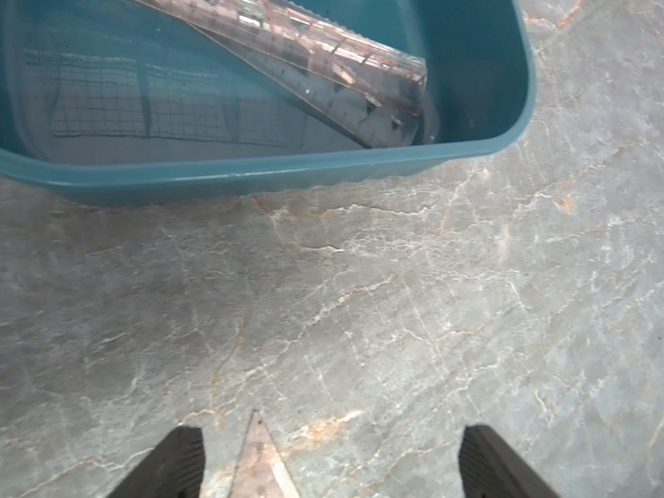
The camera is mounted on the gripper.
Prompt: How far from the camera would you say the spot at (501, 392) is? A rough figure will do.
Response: about 23 centimetres

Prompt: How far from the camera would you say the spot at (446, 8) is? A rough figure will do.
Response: about 22 centimetres

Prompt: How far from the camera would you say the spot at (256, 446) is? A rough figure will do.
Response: about 16 centimetres

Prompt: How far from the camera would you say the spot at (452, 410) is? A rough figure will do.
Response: about 21 centimetres

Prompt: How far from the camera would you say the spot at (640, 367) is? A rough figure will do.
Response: about 28 centimetres

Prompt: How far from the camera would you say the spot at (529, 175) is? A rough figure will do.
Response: about 27 centimetres

